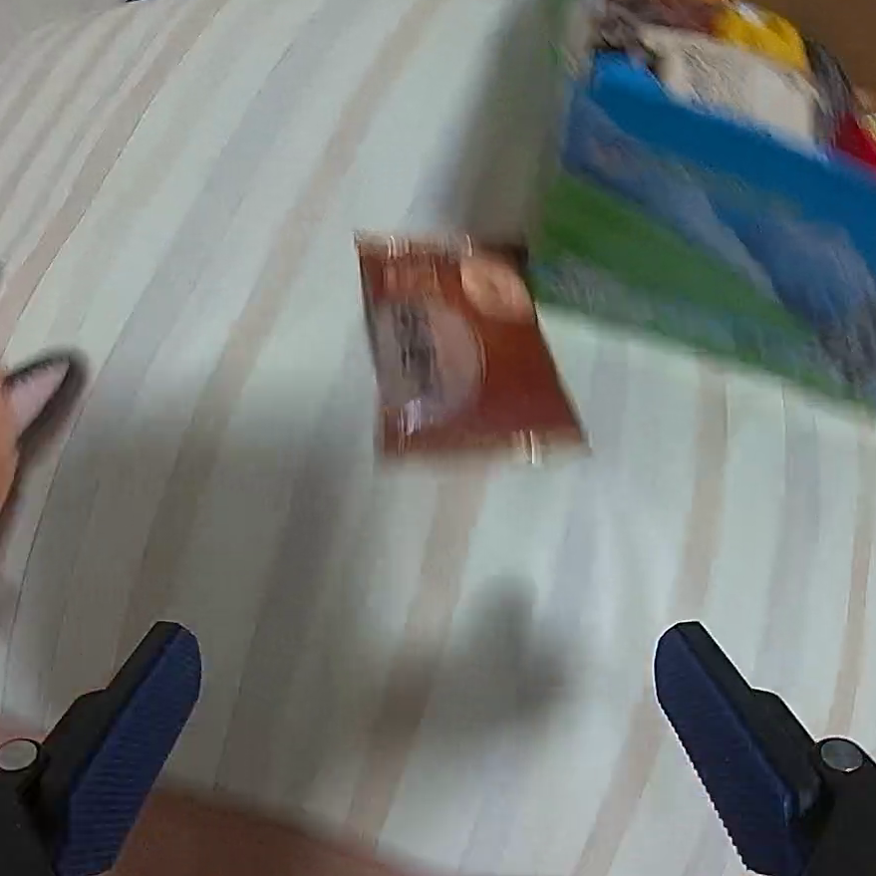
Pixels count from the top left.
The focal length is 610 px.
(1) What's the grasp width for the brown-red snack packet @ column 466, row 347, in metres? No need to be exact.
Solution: It measures about 0.06 m.
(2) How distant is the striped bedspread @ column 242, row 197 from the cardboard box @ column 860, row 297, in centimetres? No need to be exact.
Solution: Around 22 cm.
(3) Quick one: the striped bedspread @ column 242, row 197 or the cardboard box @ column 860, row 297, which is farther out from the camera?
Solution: I'd go with the striped bedspread.
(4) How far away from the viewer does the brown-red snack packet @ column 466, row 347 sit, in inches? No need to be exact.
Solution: 8 in from the camera.
